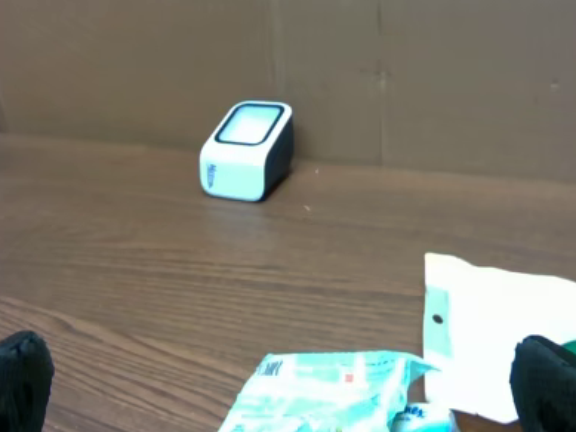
In the pointing direction, the distance still to close between the jaws and the teal packet near (320, 400) is 116 mm.
Compared with the fingertips, the teal packet near (320, 400) sits off to the side by 19 mm right.
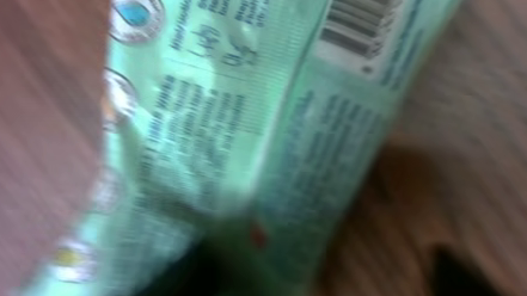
In the pointing direction, the distance still to close between the jaws and the green packet near (285, 6) is 17 mm.
Compared with the fingertips, the green packet near (285, 6) sits off to the side by 8 mm left.
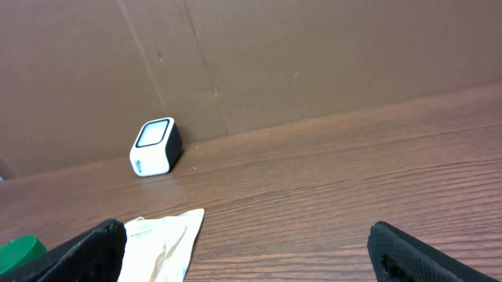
In the pointing direction, the distance still to close between the jaws and the green-lidded jar near (25, 247) is 147 mm.
Compared with the fingertips, the green-lidded jar near (25, 247) sits off to the side by 268 mm left.
